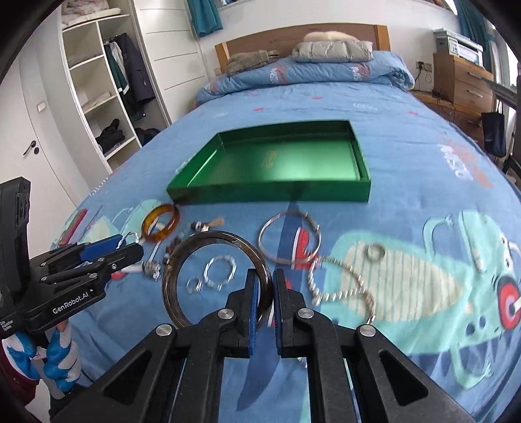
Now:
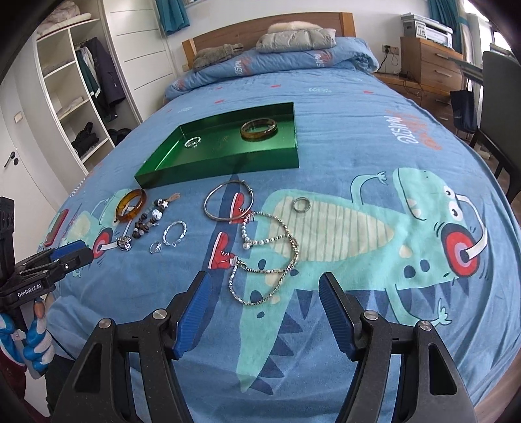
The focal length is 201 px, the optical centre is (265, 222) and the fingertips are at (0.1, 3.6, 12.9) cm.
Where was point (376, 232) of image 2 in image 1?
[447, 288]
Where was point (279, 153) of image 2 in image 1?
[347, 184]
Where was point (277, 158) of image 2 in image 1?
[344, 189]
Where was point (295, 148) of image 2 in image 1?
[368, 181]
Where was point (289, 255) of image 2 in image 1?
[364, 314]
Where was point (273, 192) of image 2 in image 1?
[343, 233]
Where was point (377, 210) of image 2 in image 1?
[448, 261]
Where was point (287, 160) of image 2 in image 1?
[355, 193]
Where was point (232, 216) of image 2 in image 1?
[295, 259]
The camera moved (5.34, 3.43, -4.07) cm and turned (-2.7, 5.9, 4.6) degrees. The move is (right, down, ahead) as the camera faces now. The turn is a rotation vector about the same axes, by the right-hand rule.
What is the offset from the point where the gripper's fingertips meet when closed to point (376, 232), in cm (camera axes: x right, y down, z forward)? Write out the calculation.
In image 1: (447, 288)
Lens distortion: too large to triangulate
Depth by eye ≈ 19.0 cm
Right of the camera ≈ 11.8 cm
Down from the camera ≈ 1.1 cm
From the fingertips = (right, down, depth) − fingertips = (11.8, 1.1, 19.0) − (0.1, 3.6, 12.9) = (11.7, -2.5, 6.1) cm
If I closed now, would that point be between the fingertips? no
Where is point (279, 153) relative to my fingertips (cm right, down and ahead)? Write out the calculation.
In image 1: (347, 184)
Lens distortion: too large to triangulate
Depth by eye ≈ 26.6 cm
Right of the camera ≈ 2.0 cm
Down from the camera ≈ -9.5 cm
From the fingertips = (right, down, depth) − fingertips = (2.0, -9.5, 26.6) − (0.1, 3.6, 12.9) = (1.9, -13.1, 13.7) cm
If I closed now, would that point be between the fingertips? no
